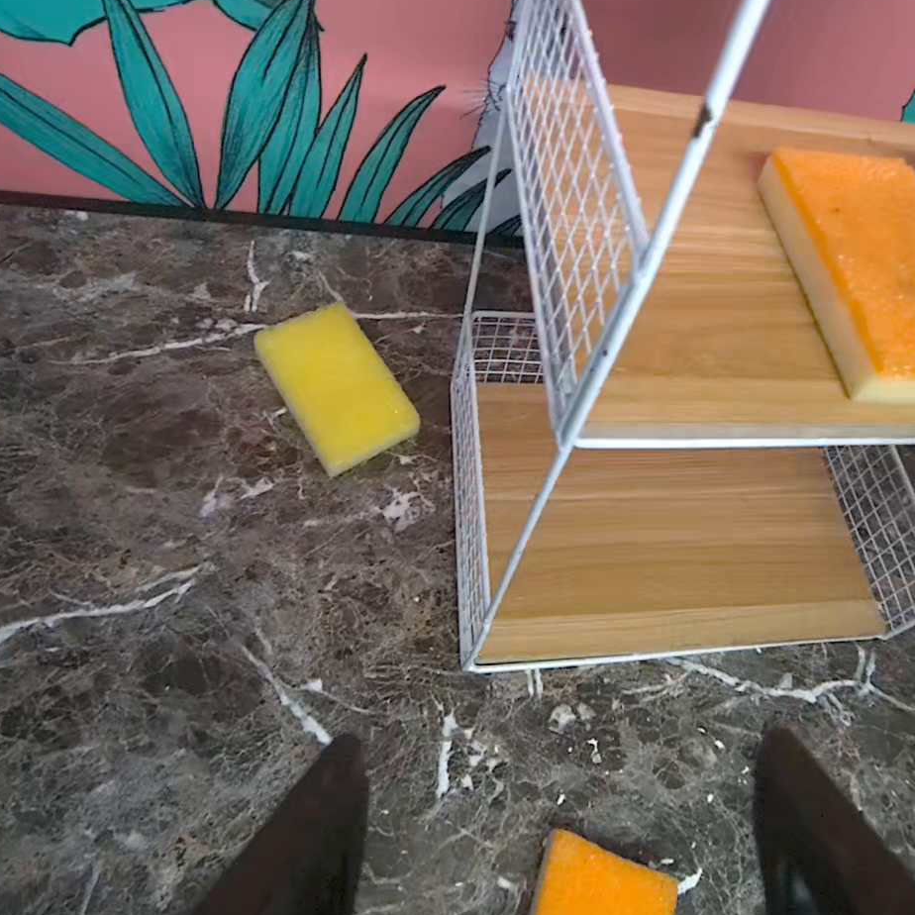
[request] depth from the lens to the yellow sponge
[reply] about 46.7 centimetres
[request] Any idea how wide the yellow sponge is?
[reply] about 7.0 centimetres
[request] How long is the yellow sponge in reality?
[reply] about 11.8 centimetres
